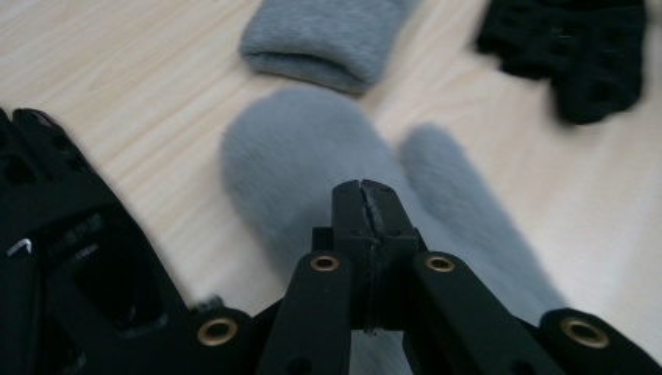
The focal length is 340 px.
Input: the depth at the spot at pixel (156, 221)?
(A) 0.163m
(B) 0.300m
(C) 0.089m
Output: (A) 0.163m
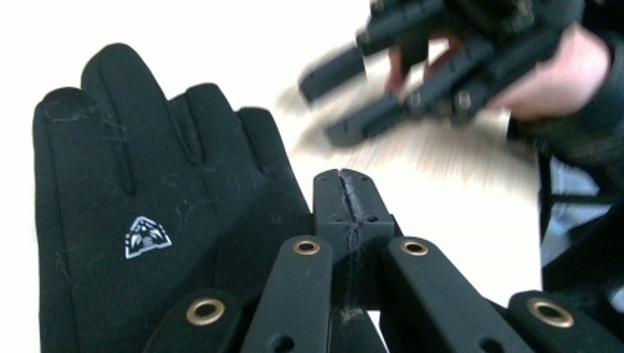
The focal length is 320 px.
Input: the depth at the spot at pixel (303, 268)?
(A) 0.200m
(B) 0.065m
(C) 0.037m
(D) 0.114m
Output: (B) 0.065m
